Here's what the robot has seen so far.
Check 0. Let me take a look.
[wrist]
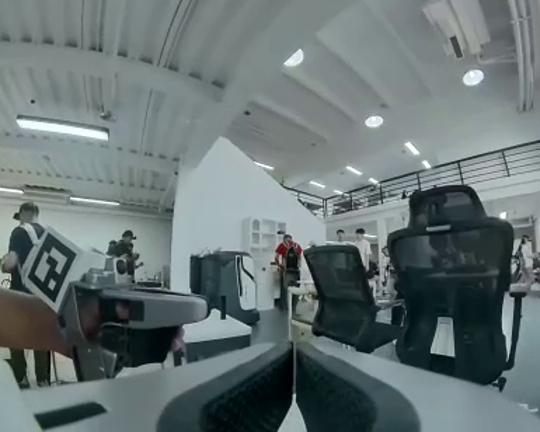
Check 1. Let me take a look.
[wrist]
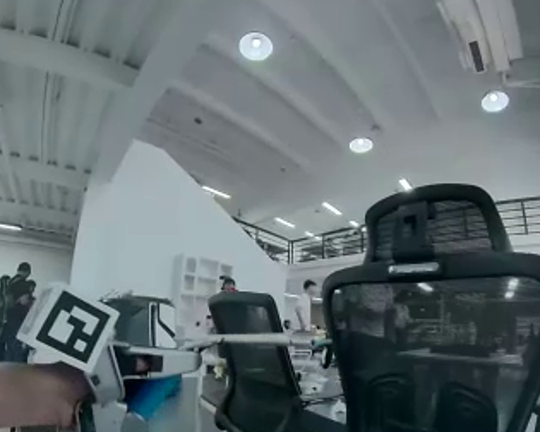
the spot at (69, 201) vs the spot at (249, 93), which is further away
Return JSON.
{"result": "spot at (249, 93)"}
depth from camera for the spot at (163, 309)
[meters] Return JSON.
{"result_m": 2.42}
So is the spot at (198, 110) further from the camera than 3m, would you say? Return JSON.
{"result": true}
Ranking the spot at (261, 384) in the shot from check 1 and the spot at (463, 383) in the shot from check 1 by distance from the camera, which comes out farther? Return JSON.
{"result": "spot at (261, 384) in the shot from check 1"}
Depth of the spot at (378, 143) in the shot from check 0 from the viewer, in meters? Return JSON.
{"result_m": 6.07}
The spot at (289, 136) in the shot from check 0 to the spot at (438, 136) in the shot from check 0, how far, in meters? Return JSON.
{"result_m": 4.65}
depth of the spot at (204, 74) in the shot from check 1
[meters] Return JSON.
{"result_m": 5.08}
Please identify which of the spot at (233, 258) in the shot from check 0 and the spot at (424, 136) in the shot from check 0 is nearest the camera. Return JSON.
{"result": "spot at (233, 258) in the shot from check 0"}
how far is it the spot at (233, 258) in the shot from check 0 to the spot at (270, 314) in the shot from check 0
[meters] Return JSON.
{"result_m": 1.32}
